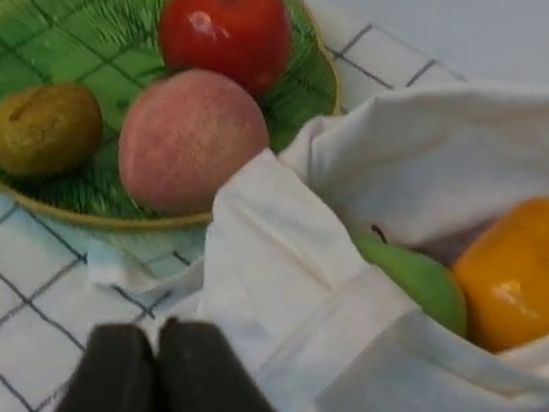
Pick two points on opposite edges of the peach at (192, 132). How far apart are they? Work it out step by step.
True size ≈ 8.0 cm
Endpoints: (132, 196), (237, 85)
Size in the image = sqrt((237 - 132)^2 + (196 - 85)^2) = 153 px
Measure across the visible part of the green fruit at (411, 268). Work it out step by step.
True size ≈ 5.6 cm
Endpoints: (372, 233), (467, 318)
Size in the image = sqrt((467 - 372)^2 + (318 - 233)^2) = 127 px
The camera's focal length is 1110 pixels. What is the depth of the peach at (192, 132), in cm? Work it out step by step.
Distance from the camera = focal length * true size / size in the image = 1110 * 8.0 / 153 = 58.0 cm
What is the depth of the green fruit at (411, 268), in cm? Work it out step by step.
Distance from the camera = focal length * true size / size in the image = 1110 * 5.6 / 127 = 48.9 cm
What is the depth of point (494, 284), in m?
0.520
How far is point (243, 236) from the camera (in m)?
0.500
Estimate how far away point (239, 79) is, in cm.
63.6
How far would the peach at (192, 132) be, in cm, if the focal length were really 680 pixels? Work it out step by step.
Distance from the camera = focal length * true size / size in the image = 680 * 8.0 / 153 = 35.6 cm
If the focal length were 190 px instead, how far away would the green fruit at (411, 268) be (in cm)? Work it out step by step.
Distance from the camera = focal length * true size / size in the image = 190 * 5.6 / 127 = 8.4 cm
